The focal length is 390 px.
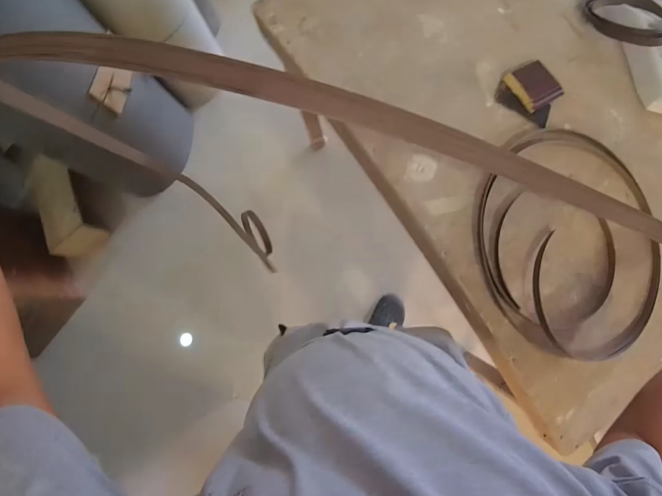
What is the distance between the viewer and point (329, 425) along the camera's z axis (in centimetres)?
28.3

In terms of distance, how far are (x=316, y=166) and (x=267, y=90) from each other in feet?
3.91

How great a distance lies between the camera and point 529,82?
570 millimetres

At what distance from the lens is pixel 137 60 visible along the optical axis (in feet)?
0.66

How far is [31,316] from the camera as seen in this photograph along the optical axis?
1307 mm

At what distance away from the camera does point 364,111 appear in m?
0.25

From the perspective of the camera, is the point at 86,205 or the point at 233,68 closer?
the point at 233,68

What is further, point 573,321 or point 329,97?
point 573,321

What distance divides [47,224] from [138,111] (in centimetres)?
65.8

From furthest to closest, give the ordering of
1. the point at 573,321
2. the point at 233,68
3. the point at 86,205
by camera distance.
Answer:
1. the point at 86,205
2. the point at 573,321
3. the point at 233,68

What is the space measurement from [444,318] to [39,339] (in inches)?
69.76

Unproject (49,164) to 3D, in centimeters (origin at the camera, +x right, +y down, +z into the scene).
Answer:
(-108.8, -31.9, 116.4)

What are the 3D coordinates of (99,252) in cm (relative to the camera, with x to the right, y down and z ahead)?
(-91.5, 1.7, 132.4)

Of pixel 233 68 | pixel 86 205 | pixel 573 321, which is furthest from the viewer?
pixel 86 205

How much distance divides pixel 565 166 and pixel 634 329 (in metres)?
0.32

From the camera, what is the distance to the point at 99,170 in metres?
1.24

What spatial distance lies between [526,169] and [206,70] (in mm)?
245

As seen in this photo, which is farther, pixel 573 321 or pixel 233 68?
pixel 573 321

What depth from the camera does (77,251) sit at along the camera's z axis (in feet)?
4.29

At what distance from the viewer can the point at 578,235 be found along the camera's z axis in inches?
21.54

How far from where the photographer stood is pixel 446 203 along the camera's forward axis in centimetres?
58.1

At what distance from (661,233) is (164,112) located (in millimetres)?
1343

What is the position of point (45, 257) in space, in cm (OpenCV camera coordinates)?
(-117.3, 3.6, 125.9)
